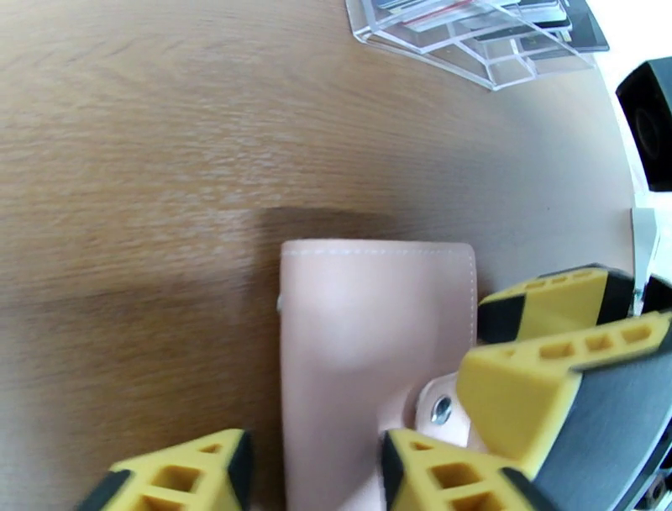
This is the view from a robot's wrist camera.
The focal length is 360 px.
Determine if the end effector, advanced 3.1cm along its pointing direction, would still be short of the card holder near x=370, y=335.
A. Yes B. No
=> B. No
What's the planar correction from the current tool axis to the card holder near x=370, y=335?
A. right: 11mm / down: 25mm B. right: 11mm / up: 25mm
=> B. right: 11mm / up: 25mm
